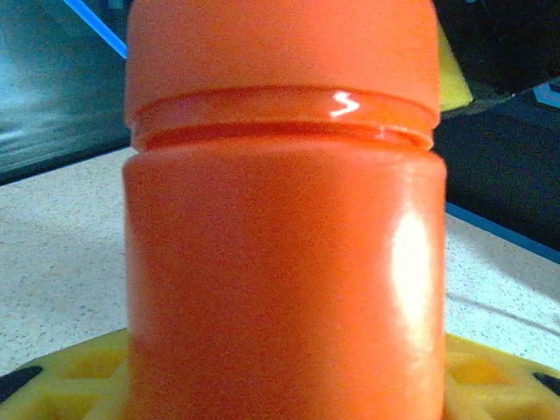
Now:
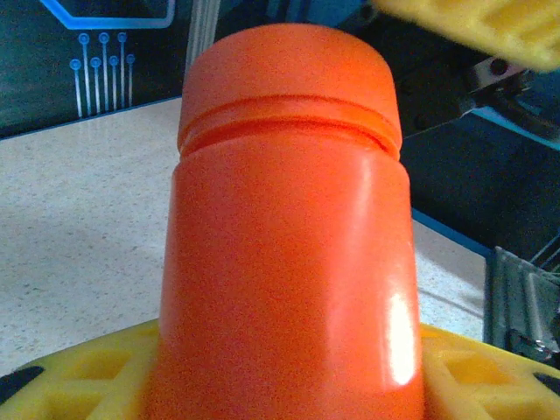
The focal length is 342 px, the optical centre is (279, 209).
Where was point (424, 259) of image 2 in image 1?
[505, 276]
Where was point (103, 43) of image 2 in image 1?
hidden
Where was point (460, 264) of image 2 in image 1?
[550, 282]
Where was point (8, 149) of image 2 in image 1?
[72, 174]
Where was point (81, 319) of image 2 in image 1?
hidden
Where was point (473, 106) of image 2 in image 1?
moved
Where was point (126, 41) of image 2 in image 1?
hidden
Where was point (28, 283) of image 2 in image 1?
[85, 305]
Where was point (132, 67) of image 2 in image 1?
hidden
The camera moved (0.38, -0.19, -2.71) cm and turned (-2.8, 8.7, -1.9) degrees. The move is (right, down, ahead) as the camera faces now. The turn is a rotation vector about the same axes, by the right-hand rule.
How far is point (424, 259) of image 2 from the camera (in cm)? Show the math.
In image 1: (505, 276)
Lens distortion: small
Corrected for the turn = (505, 276) rotated by (2.8, -8.7, 1.9) degrees = (433, 260)
Shift in x = 433 - 424 = 9 px, too small to triangulate
Depth by eye ~ 54.4 cm
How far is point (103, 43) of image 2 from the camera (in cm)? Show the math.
In image 1: hidden, so can't triangulate
Depth by eye ~ 57.5 cm
